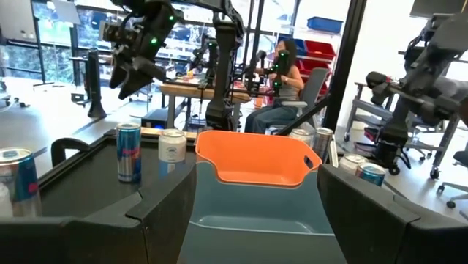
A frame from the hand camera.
How long do you think the soda can at column 129, row 129 is? I need it in inches. Tell me briefly. Answer: 5.7 inches end to end.
Which has more distance from the camera: the orange bin at column 254, row 158 or the blue bin at column 320, row 24? Answer in a sentence. Answer: It's the blue bin.
